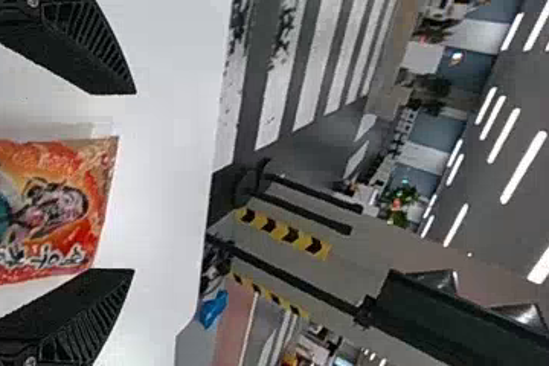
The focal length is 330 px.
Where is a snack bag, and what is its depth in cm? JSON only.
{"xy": [44, 179], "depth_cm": 30.0}
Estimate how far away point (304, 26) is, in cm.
255.4
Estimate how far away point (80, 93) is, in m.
0.344
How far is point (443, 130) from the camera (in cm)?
1278.1
